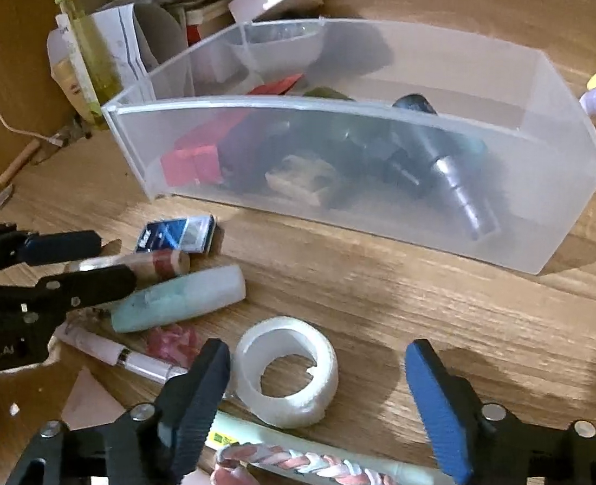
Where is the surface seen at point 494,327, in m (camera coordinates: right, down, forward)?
(0.088, 0.037, 0.127)

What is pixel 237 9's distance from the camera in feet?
0.905

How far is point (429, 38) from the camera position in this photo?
202 millimetres

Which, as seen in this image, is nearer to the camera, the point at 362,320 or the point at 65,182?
the point at 362,320

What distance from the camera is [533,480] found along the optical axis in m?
0.080

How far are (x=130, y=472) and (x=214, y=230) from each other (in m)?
0.153

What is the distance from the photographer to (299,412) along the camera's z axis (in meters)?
0.102

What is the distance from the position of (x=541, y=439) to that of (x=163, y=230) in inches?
7.93

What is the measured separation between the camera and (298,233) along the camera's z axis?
181 millimetres

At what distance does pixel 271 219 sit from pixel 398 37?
6.73 inches

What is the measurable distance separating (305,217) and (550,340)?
0.142 m

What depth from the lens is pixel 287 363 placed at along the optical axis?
134 mm

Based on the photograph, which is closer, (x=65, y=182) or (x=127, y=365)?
(x=127, y=365)

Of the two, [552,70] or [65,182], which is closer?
[552,70]

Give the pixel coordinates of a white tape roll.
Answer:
(286, 377)

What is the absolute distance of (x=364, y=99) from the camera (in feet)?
0.880

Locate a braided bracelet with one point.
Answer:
(322, 478)

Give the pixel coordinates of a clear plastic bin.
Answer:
[576, 185]

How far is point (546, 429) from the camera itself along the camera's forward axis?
58 mm

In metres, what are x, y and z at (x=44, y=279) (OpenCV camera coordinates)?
(-0.118, 0.015, 0.122)
